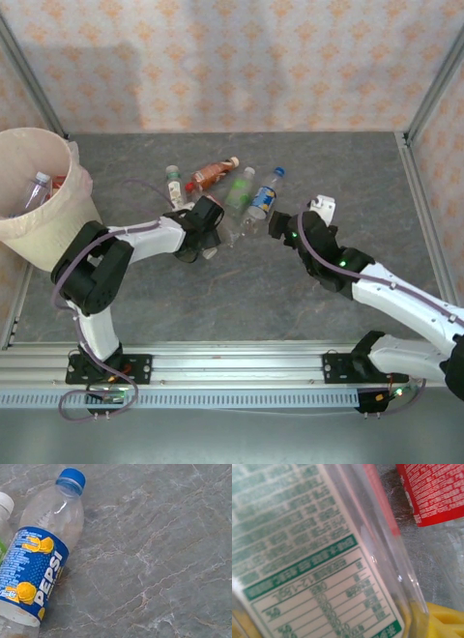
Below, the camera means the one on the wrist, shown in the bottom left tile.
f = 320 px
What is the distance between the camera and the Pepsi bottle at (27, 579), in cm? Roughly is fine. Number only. 26
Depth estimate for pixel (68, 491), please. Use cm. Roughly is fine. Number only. 33
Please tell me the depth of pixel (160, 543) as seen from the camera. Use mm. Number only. 327
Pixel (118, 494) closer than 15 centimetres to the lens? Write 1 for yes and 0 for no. 0
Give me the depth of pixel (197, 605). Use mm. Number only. 283
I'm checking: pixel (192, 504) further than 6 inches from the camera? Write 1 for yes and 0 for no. 1
